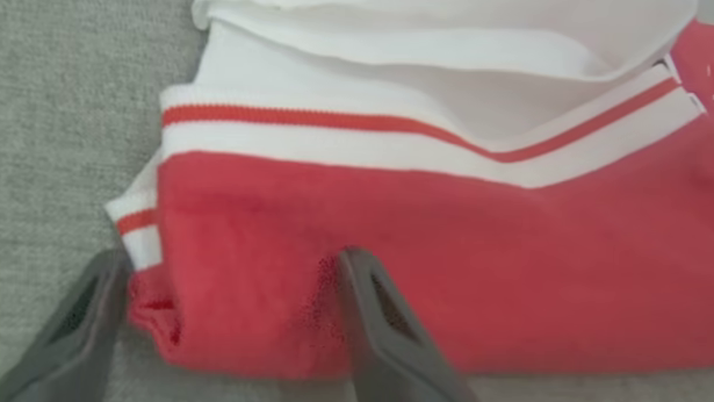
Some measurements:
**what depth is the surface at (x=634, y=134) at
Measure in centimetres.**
About 17.1 centimetres.

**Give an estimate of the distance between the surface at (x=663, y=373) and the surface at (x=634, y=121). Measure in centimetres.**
About 6.8 centimetres.

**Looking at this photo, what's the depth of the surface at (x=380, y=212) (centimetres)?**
About 12.3 centimetres.

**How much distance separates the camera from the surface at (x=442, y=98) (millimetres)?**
About 162 millimetres.

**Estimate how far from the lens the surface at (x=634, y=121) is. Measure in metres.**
About 0.172 metres.

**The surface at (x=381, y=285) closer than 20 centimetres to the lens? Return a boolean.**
True

